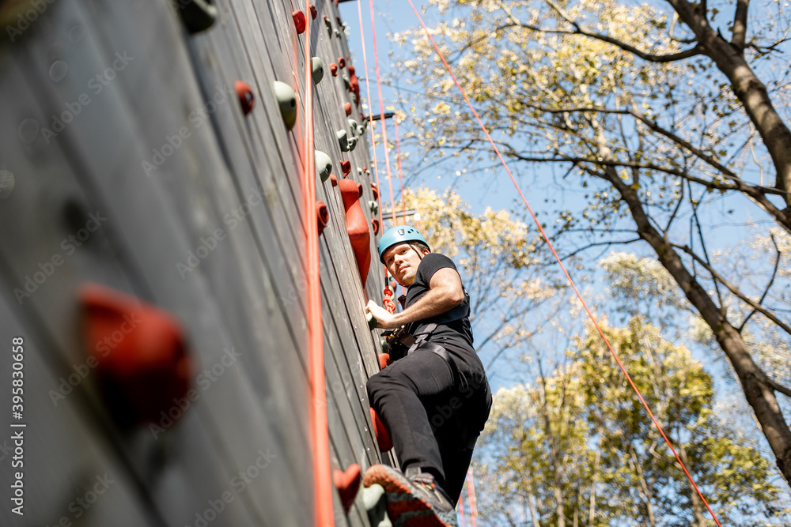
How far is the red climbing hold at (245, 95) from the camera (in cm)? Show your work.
Edges: (237, 80), (248, 113)
Physical size ≈ 8.1 cm
Size in the image = √((248 − 237)² + (113 − 80)²) = 35 px
Focal length ≈ 630 px
Distance from the camera = focal length × physical size ÷ size in the image = 630 × 8.1 ÷ 35 = 145.8 cm
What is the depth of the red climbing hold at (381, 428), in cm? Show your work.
Edges: (372, 407), (387, 451)
Physical size ≈ 17.9 cm
Size in the image = √((387 − 372)² + (451 − 407)²) = 46 px
Distance from the camera = focal length × physical size ÷ size in the image = 630 × 17.9 ÷ 46 = 245.2 cm
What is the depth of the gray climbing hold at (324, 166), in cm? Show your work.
Edges: (318, 150), (322, 182)
Physical size ≈ 12.7 cm
Size in the image = √((322 − 318)² + (182 − 150)²) = 32 px
Distance from the camera = focal length × physical size ÷ size in the image = 630 × 12.7 ÷ 32 = 250.0 cm
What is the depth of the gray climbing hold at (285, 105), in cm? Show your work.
Edges: (276, 80), (290, 130)
Physical size ≈ 15.9 cm
Size in the image = √((290 − 276)² + (130 − 80)²) = 52 px
Distance from the camera = focal length × physical size ÷ size in the image = 630 × 15.9 ÷ 52 = 192.6 cm
